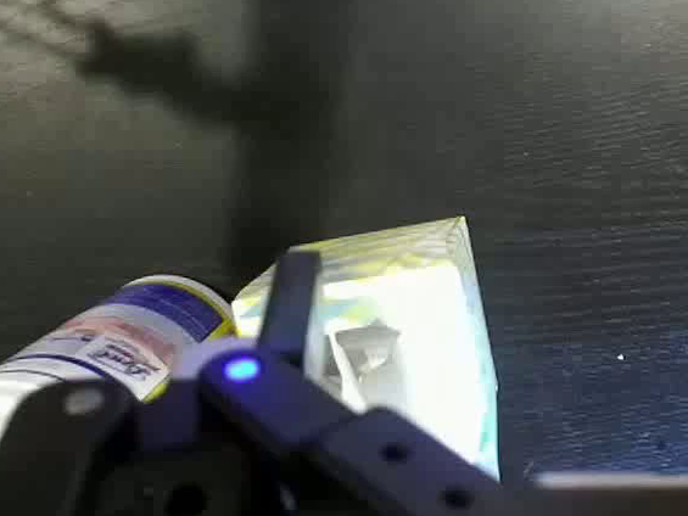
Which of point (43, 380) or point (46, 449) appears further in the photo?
point (43, 380)

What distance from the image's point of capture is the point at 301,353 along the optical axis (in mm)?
127

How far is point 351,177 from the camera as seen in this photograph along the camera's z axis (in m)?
0.550

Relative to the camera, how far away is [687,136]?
1.685 feet

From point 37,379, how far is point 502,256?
0.280 metres

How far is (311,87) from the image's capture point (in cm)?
54.2

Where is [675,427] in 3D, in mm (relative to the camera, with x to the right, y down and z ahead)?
(207, 106, 554)

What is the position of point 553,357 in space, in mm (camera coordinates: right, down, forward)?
(131, 62, 556)

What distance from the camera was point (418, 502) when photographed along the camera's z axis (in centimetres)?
8.6

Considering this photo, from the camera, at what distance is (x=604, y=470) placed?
22.33 inches

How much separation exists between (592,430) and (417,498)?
1.661 feet

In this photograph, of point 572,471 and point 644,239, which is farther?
point 572,471

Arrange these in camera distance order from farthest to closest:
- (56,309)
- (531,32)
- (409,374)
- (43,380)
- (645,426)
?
(56,309)
(645,426)
(531,32)
(409,374)
(43,380)

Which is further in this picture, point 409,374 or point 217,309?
point 217,309

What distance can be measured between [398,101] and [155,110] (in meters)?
0.152

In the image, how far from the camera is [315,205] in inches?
21.96

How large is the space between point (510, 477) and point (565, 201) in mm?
183

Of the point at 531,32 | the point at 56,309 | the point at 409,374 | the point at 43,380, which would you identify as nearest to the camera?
the point at 43,380

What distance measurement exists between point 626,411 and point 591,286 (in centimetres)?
8.4

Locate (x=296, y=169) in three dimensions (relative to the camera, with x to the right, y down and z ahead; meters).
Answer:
(-0.029, -0.055, 0.555)

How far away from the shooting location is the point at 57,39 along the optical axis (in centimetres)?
55.9

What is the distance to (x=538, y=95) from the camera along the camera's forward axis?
1.711ft

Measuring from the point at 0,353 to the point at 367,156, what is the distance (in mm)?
279
